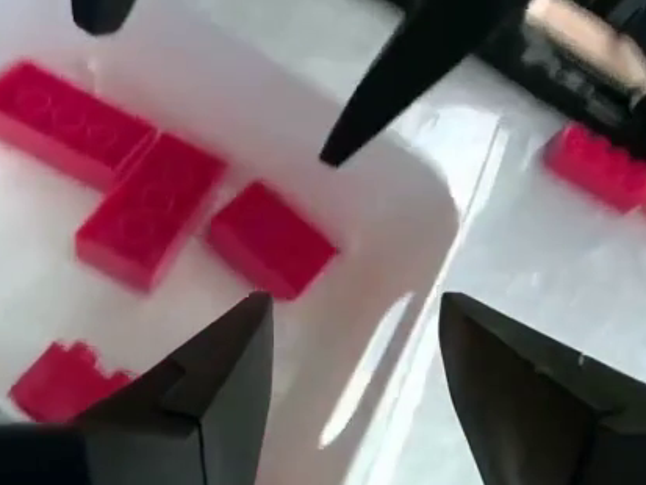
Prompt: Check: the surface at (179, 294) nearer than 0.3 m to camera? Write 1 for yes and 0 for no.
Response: 1

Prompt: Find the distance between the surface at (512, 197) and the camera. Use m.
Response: 0.322 m

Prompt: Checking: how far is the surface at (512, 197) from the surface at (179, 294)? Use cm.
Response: 21.5 cm

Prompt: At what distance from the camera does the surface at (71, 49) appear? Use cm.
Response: 22.8 cm

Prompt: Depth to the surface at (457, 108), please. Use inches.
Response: 13.9 in

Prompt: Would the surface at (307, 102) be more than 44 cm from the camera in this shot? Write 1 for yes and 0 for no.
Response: 0

